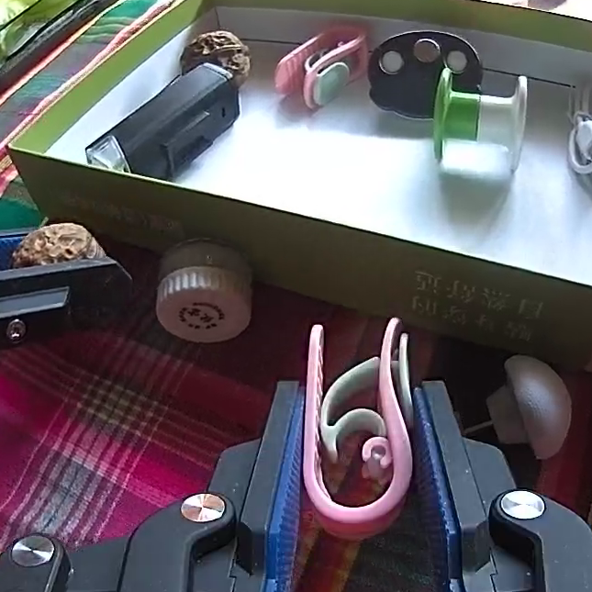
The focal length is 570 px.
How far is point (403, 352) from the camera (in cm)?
12.6
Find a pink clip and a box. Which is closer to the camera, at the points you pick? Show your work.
Pink clip: pixel (335, 57), depth ≈ 22.8 cm
Box: pixel (539, 276), depth ≈ 12.3 cm
Comparison: 12.3 < 22.8
Closer: box
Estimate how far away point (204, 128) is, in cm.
20.8
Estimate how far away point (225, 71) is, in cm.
21.1
